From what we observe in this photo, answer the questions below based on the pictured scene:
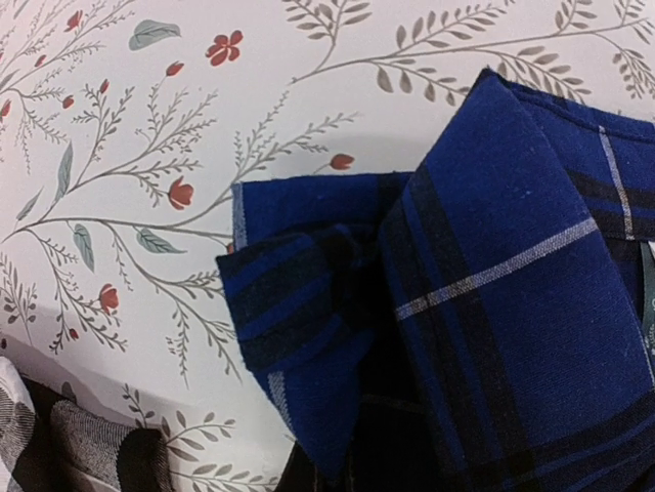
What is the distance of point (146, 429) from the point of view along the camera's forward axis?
0.346 feet

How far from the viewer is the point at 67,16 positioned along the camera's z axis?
14.2cm

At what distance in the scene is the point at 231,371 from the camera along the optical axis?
110 mm

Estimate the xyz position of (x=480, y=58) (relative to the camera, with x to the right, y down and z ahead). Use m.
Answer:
(0.053, -0.065, 0.103)

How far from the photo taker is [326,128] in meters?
0.11

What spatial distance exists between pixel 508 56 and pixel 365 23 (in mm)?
53

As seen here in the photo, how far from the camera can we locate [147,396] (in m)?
0.12

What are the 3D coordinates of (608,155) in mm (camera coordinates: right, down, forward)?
(93, -30, 88)

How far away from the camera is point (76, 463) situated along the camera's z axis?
0.09 meters

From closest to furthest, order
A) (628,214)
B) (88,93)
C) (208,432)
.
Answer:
(628,214)
(208,432)
(88,93)

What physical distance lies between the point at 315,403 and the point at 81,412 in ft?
0.36

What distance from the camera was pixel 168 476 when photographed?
110mm

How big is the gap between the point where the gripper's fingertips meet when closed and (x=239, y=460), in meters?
0.04

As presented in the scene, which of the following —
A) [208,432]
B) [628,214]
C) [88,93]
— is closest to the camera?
[628,214]

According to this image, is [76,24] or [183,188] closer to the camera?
[183,188]

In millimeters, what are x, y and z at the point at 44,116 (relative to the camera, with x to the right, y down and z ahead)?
(-154, -69, 136)

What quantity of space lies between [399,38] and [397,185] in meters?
0.06

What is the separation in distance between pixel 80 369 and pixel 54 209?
75mm

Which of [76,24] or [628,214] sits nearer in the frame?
[628,214]

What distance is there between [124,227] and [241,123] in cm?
6.1

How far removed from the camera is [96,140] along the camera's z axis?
12.6cm

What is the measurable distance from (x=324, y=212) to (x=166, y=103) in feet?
0.28

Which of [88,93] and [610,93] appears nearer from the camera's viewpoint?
[610,93]

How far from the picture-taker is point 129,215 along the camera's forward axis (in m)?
0.12

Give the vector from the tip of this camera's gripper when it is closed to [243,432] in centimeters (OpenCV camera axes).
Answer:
(-3.2, 1.3, 1.4)

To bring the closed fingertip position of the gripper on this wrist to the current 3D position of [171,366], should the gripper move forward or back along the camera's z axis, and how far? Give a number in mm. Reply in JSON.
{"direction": "forward", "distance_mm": 20}

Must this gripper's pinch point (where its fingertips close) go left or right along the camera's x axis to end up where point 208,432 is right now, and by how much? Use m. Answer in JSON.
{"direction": "left", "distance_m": 0.046}
